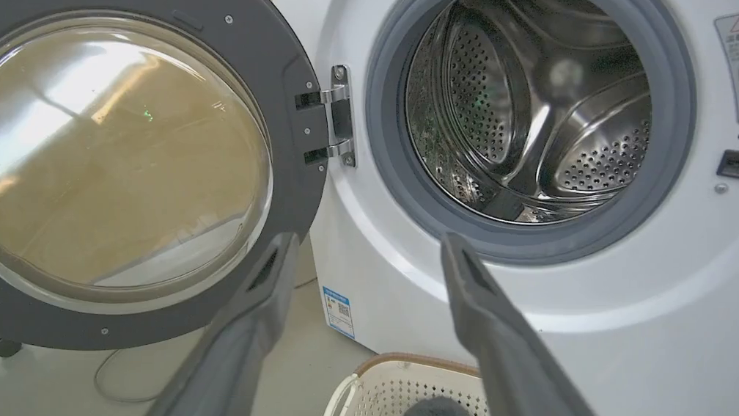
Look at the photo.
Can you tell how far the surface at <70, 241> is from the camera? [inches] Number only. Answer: 13.7
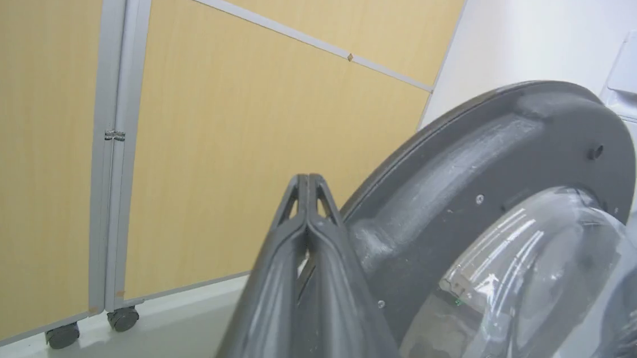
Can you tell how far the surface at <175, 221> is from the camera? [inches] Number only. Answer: 25.2
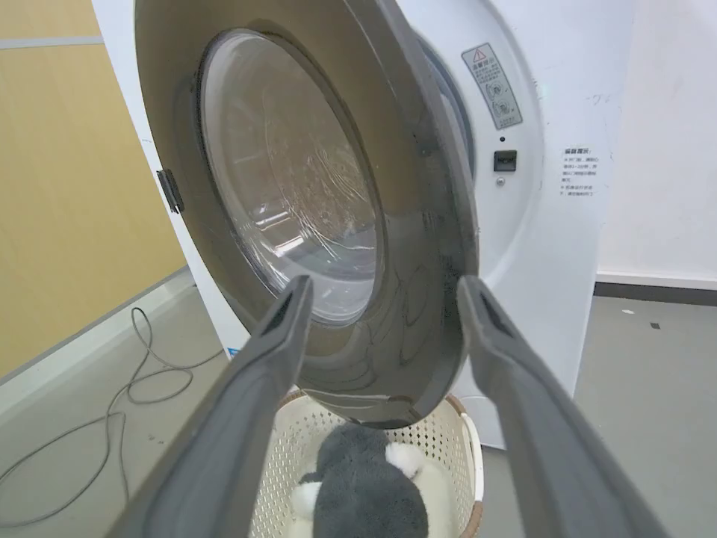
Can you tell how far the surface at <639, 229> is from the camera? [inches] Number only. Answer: 30.5
